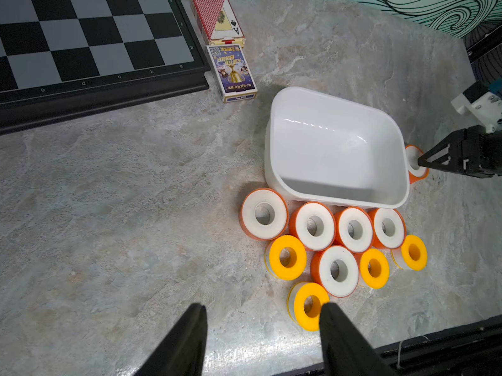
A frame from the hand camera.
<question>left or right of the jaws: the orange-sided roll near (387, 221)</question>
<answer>right</answer>
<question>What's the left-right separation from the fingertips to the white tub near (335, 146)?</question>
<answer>right: 13.6 centimeters</answer>
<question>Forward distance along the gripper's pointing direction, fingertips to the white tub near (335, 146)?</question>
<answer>32.9 centimeters</answer>
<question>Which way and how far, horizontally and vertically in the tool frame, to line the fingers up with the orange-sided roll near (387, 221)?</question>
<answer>right: 22.2 centimeters; down: 12.7 centimeters</answer>
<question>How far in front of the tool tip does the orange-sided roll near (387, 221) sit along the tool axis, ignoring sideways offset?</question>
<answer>25.1 centimeters</answer>
